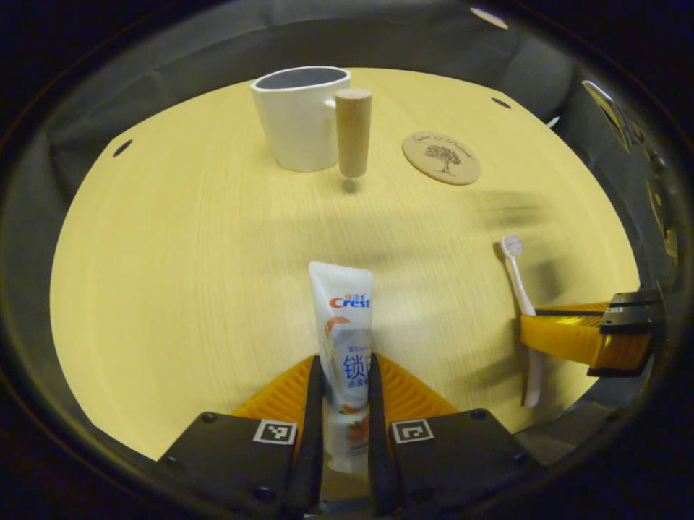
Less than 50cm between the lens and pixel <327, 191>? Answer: Yep.
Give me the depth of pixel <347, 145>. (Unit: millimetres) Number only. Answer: 140
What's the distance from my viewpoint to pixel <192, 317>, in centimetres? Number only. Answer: 15.0
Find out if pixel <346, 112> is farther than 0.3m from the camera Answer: Nope.
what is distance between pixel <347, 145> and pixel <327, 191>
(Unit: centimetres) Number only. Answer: 5.9
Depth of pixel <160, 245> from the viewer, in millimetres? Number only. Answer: 169
